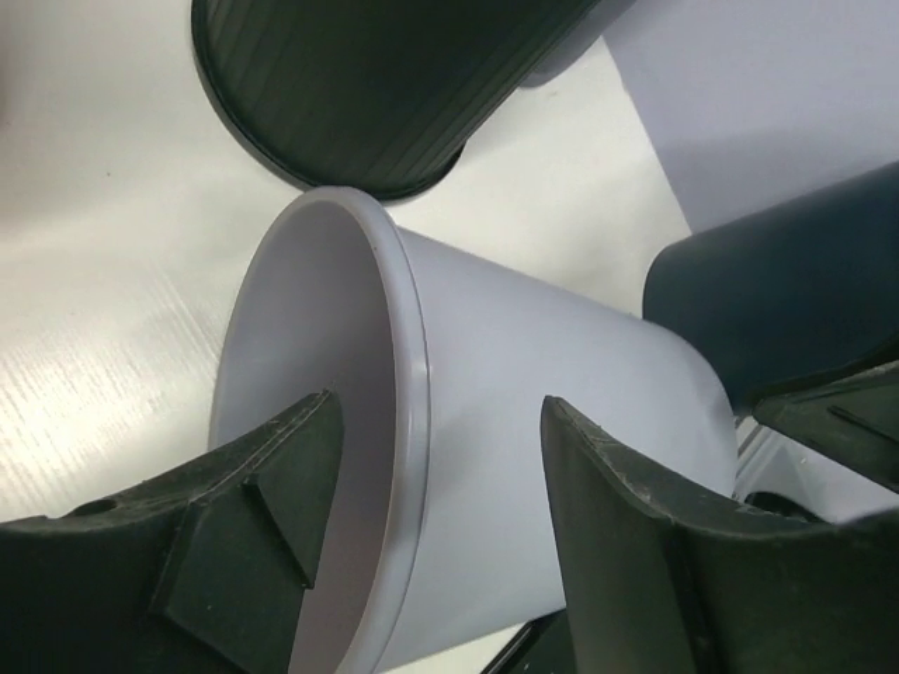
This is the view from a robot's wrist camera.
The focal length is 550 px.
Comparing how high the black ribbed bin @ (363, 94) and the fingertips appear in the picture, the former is higher.
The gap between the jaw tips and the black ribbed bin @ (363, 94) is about 25.8 cm.
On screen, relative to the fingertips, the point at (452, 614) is lower.
